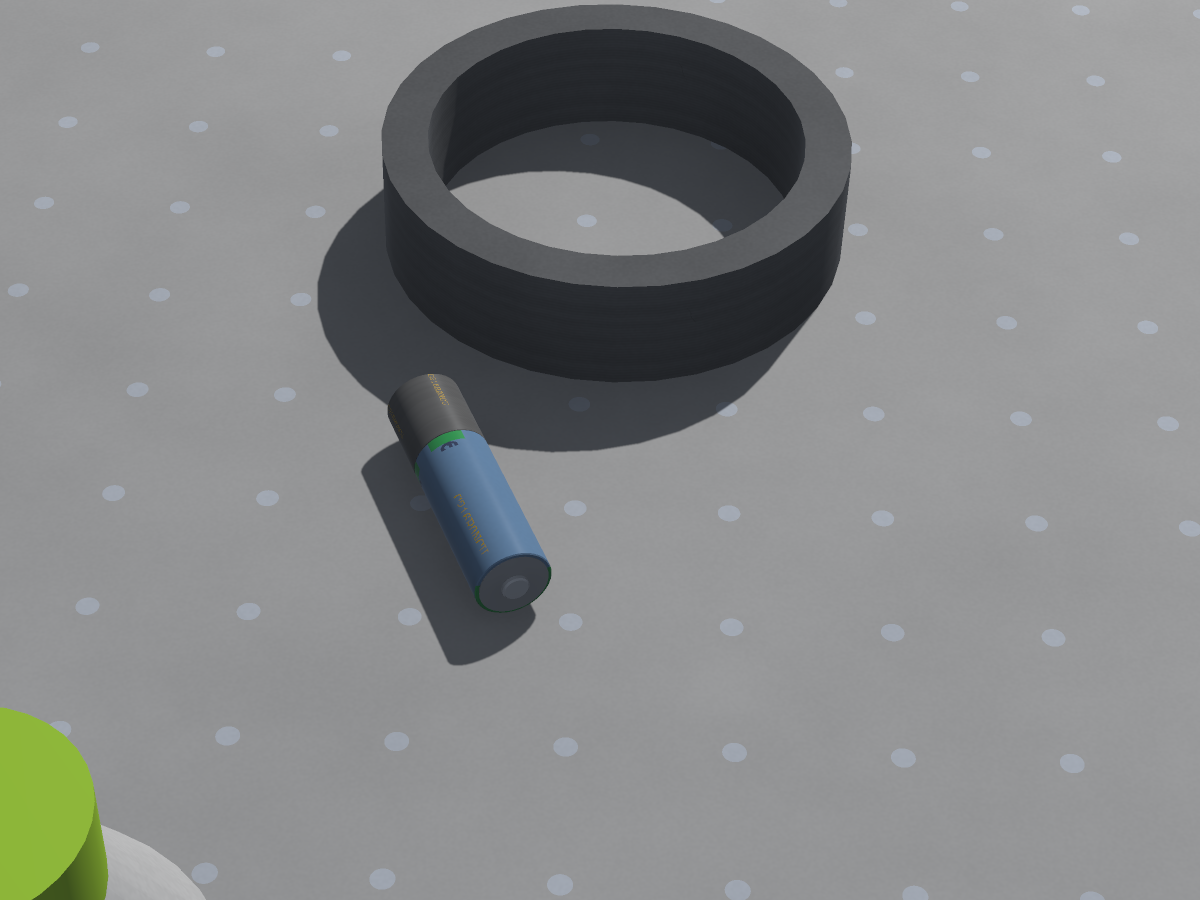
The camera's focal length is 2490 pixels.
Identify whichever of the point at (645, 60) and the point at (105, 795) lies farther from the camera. The point at (645, 60)
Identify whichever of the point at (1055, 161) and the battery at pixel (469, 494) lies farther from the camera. The point at (1055, 161)
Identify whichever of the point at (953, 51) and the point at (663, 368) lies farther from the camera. The point at (953, 51)
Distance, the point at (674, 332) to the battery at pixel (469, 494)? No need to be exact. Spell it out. Six centimetres
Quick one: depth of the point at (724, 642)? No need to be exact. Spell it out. Forty-four centimetres
